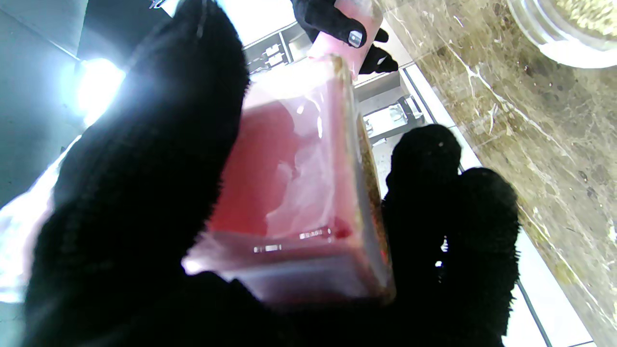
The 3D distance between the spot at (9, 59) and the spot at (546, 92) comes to 331.0 centimeters.
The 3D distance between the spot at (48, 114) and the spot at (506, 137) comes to 325.8 centimeters.
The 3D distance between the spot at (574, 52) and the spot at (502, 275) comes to 9.1 centimeters.
